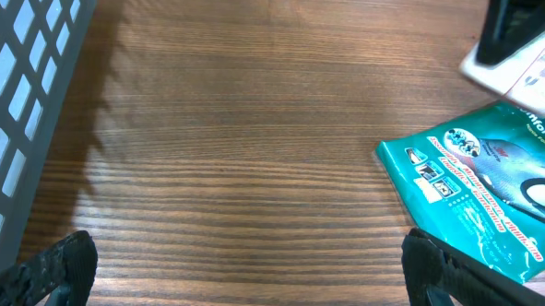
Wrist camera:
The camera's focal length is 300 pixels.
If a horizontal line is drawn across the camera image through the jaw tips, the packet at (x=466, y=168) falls above it.
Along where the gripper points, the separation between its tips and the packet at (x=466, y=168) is 0.147 metres.
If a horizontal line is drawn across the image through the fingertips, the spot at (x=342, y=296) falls below it.
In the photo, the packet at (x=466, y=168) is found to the right of the gripper.
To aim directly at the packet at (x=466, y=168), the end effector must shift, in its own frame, down.
